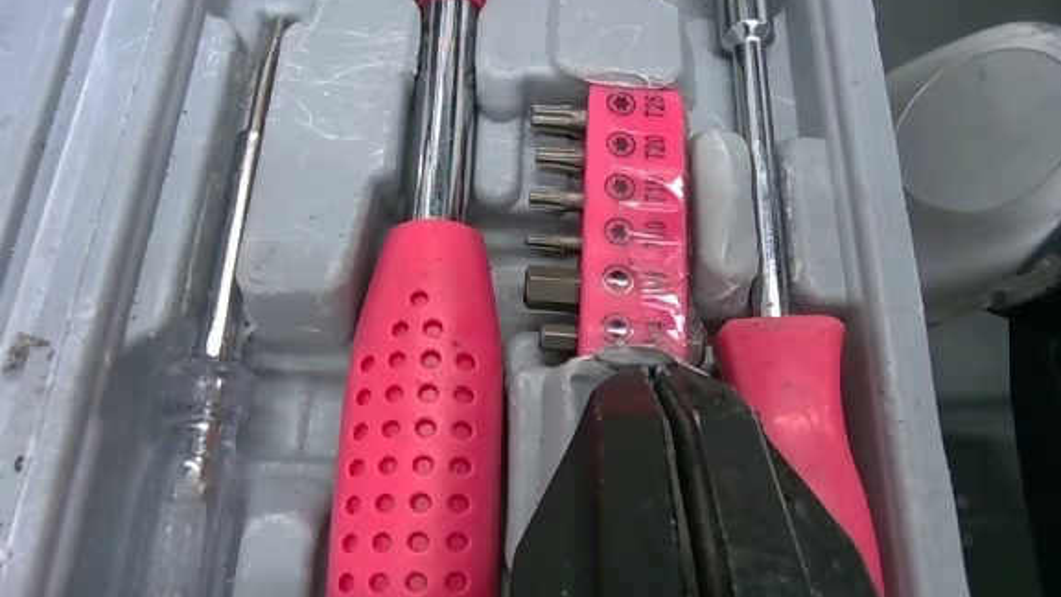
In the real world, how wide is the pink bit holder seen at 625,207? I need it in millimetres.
16 millimetres
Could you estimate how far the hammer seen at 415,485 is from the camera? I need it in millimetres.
90 millimetres
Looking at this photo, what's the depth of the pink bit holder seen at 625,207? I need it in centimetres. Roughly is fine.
11 centimetres
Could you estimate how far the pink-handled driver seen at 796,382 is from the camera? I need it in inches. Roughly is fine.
4 inches
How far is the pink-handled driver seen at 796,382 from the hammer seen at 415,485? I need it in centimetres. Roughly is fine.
5 centimetres
